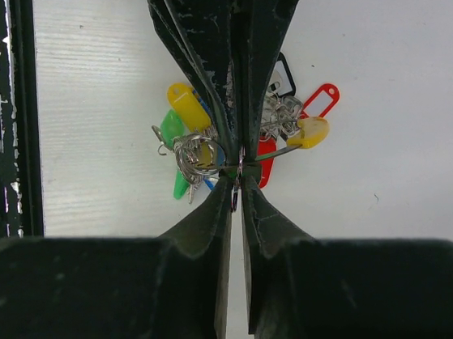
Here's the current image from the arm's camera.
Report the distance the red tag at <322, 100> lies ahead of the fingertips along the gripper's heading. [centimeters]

Estimated 14.4 centimeters.

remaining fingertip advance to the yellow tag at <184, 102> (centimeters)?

Around 10.5 centimeters to go.

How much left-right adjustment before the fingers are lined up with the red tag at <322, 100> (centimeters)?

Estimate: 8.1 centimeters right.

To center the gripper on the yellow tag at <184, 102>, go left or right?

Going by the photo, left.

